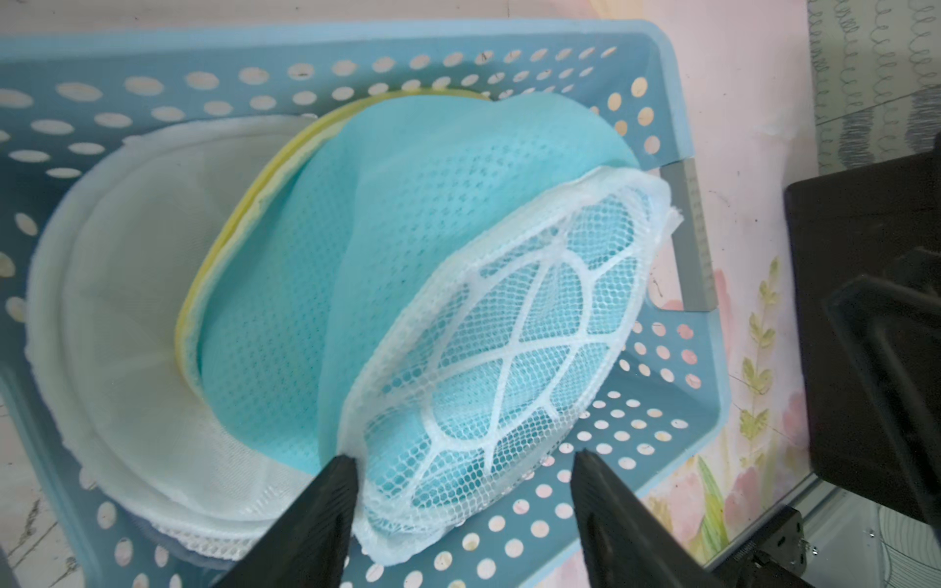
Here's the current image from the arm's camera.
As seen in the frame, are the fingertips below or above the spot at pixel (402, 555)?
Above
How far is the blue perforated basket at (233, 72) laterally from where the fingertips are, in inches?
3.0 left
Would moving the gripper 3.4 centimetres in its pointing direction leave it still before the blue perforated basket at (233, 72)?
Yes
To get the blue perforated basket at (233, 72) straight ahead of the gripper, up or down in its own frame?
up
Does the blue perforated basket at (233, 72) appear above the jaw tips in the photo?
Yes
